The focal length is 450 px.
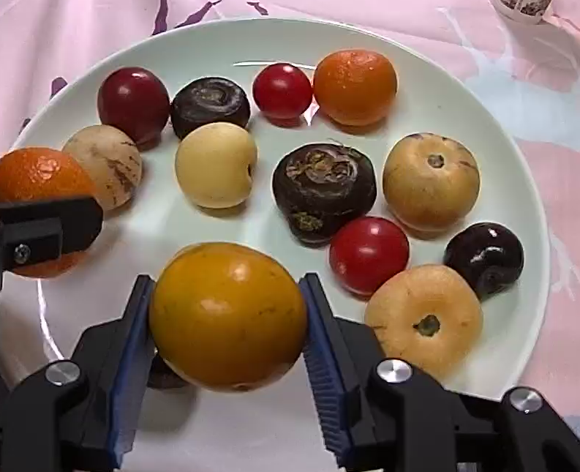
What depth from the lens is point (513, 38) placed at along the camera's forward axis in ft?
0.972

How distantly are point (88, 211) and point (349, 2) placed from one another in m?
0.281

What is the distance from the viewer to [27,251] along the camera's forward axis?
0.103 metres

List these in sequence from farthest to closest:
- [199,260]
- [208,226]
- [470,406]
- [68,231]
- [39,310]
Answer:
[208,226], [39,310], [68,231], [199,260], [470,406]

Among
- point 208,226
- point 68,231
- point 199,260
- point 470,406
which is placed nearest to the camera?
point 470,406

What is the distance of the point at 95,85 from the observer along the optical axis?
22.1cm

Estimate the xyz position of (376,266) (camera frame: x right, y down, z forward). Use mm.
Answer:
(33, 12, 172)

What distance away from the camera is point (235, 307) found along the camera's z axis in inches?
3.76

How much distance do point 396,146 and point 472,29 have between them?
0.594 ft

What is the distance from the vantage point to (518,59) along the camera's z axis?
0.919 ft

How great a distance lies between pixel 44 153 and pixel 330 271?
12.6 cm

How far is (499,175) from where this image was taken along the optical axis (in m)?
0.201

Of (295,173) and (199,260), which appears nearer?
(199,260)

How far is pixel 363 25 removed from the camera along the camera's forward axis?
0.993 feet

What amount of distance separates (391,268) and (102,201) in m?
0.128

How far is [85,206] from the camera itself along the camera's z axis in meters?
0.129

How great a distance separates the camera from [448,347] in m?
0.152

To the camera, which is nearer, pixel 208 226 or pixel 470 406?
pixel 470 406

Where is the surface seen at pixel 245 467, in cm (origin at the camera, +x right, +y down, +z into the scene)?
(-1.3, 8.4, 14.6)

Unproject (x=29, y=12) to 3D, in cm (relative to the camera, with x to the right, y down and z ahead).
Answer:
(-23.1, -19.7, 31.7)

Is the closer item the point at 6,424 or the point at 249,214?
the point at 6,424

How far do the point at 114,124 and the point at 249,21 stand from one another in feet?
0.343

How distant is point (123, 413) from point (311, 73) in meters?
0.217
